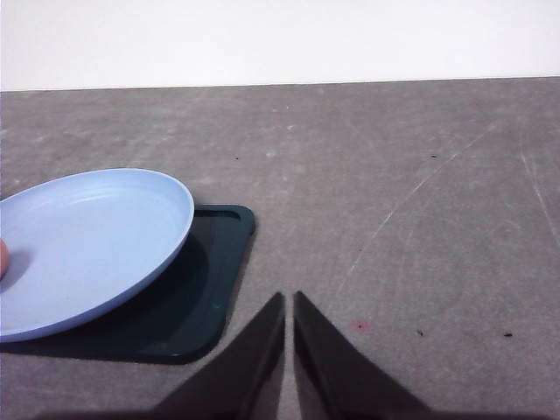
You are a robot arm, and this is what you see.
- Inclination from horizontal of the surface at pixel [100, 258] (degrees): 2
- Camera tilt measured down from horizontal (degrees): 34
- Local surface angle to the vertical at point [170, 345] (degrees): 82
